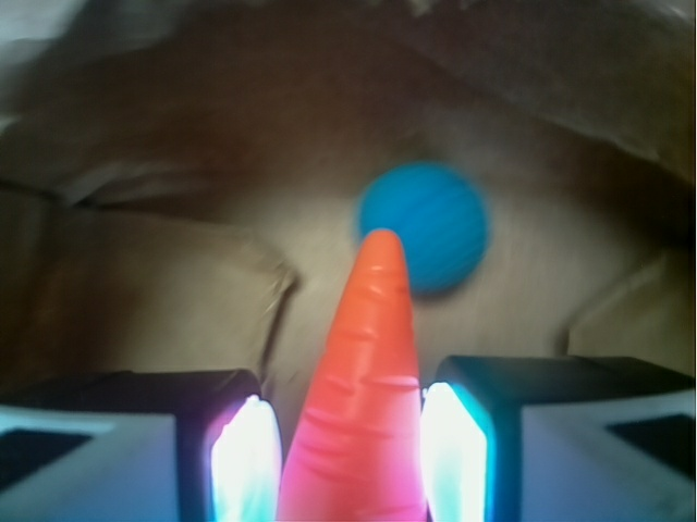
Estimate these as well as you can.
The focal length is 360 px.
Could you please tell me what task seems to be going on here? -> A gripper seems to be picking up or putting down a carrot.
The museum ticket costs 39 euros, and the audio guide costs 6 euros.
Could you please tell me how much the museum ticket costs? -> 39 euros
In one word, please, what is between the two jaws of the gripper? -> Carrot
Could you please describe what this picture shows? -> An orange-red, carrot-shaped object is between two gripper jaws, with a round blue ball beyond it on a creased brown surface.
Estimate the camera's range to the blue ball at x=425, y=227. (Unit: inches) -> Depth: 4 inches.
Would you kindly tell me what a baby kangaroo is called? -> A baby kangaroo is called a joey.
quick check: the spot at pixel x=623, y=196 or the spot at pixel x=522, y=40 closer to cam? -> The spot at pixel x=522, y=40 is closest.
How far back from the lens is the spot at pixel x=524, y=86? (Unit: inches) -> Roughly 3 inches from the viewpoint.
